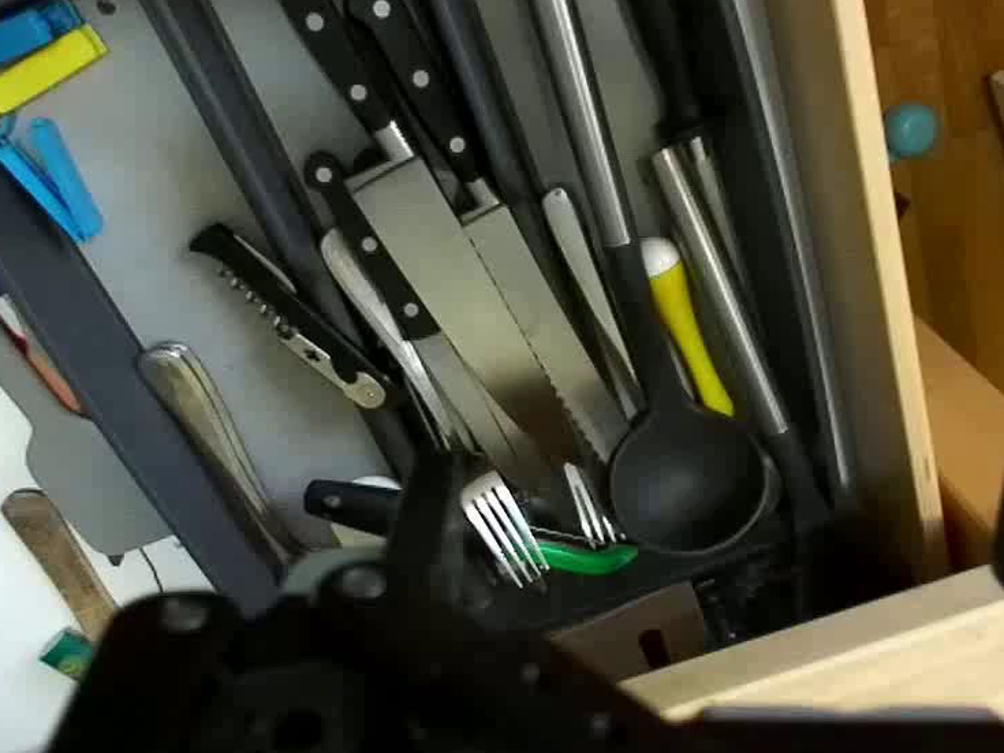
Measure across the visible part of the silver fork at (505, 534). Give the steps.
Actual size ≈ 6.4 cm
Opposite edges: (474, 478), (530, 580)
Size in pixels = sqrt((530 - 474)^2 + (580 - 478)^2) = 116 px
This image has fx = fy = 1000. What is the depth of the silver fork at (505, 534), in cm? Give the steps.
Depth = focal length * actual size / size in pixels = 1000 * 6.4 / 116 = 55.2 cm
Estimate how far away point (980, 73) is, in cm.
125.3
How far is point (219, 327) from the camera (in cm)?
50.5
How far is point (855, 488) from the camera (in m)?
0.55
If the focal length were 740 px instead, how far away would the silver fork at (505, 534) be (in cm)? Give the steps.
Depth = focal length * actual size / size in pixels = 740 * 6.4 / 116 = 40.8 cm
